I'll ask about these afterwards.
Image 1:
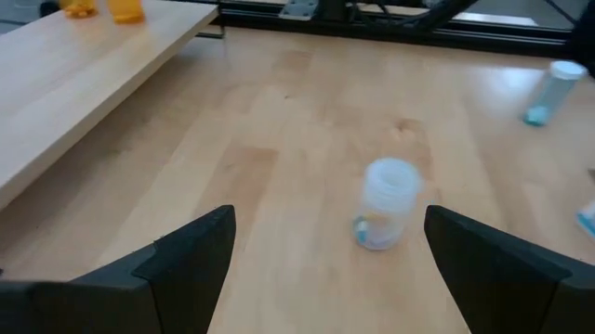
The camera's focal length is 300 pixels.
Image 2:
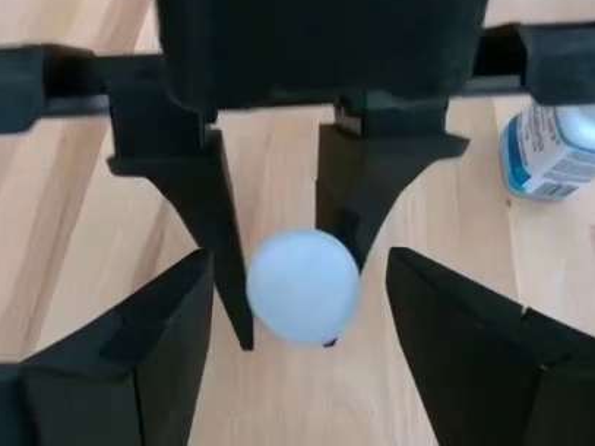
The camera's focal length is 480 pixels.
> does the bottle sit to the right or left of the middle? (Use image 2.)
Right.
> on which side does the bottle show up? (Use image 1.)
Right.
